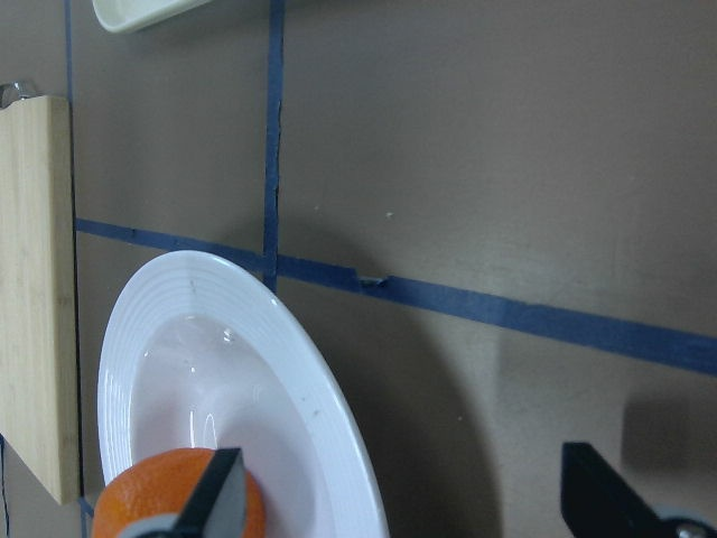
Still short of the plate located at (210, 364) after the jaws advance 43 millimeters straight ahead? yes
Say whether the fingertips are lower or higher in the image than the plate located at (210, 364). lower
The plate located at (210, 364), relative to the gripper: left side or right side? left
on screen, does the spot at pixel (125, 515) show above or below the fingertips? below
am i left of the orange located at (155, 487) no
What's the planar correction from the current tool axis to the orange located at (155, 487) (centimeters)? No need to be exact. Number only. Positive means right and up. -10, -4
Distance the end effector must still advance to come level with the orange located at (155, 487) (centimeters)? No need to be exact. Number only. 6
